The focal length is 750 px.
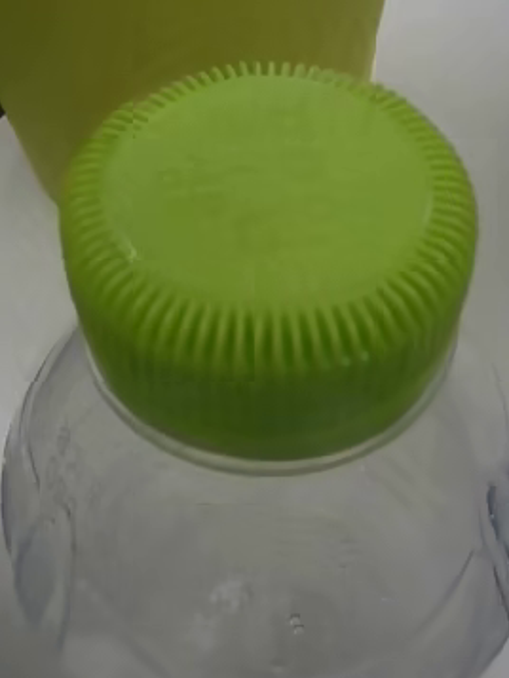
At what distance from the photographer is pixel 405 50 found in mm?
389

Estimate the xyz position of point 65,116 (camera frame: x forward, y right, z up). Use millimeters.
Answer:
(266, -70, 82)

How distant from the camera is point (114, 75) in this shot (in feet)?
0.791

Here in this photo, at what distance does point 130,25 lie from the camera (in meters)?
0.223

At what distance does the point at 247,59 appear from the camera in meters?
0.244

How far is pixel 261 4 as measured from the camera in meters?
0.226

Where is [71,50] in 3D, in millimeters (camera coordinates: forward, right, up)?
(235, -60, 95)

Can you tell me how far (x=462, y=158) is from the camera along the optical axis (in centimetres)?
34.2

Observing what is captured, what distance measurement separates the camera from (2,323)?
295mm

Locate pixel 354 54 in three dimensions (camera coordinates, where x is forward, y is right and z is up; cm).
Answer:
(27.9, 3.8, 10.9)

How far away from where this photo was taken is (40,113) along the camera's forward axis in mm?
274

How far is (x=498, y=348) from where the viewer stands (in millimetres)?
284
